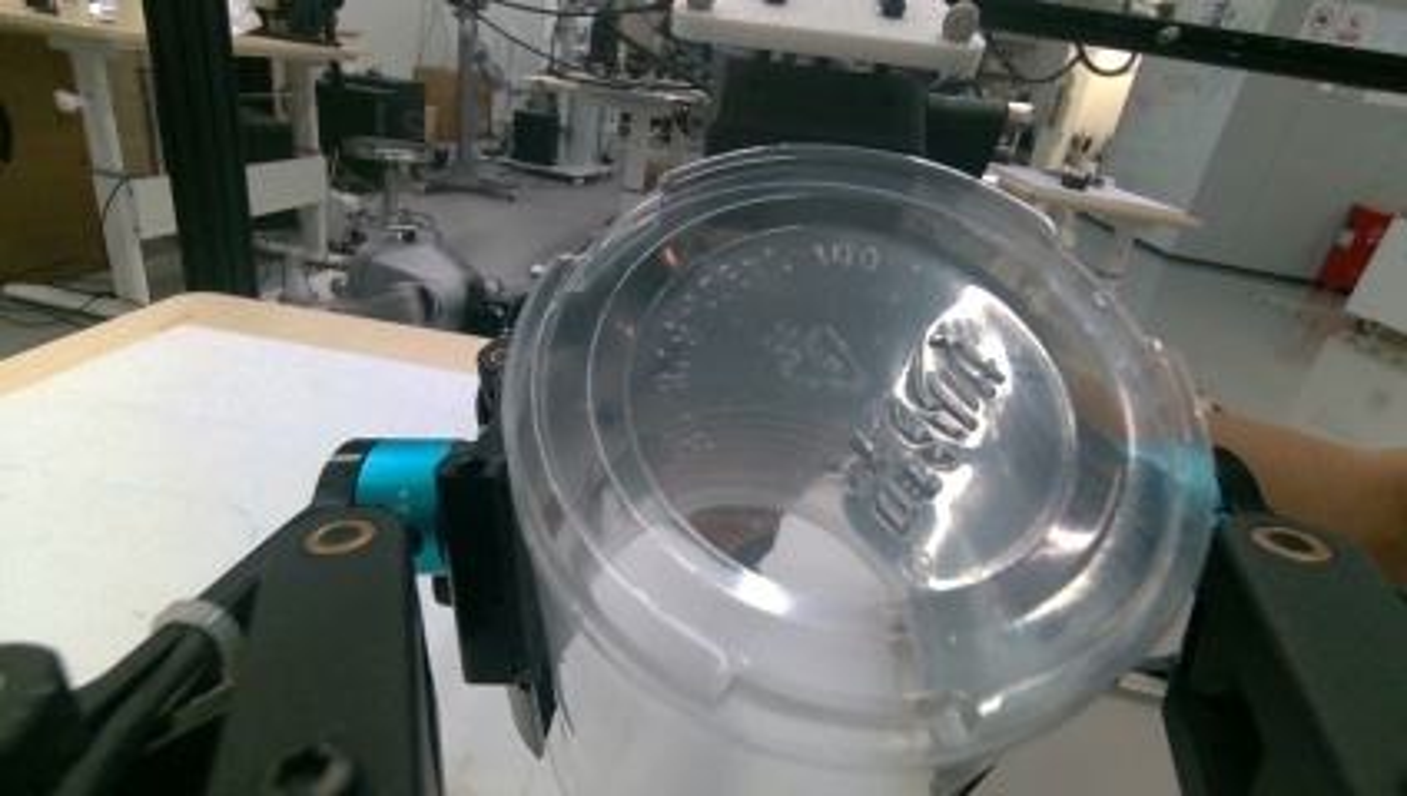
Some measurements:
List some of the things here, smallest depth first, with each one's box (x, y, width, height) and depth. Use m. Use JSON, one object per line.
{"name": "white desk", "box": [0, 295, 1178, 501], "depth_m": 0.384}
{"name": "white desk", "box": [0, 0, 358, 305], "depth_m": 1.808}
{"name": "gray stool", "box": [342, 136, 93, 106], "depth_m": 2.761}
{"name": "red trash bin", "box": [1317, 206, 77, 86], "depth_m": 4.181}

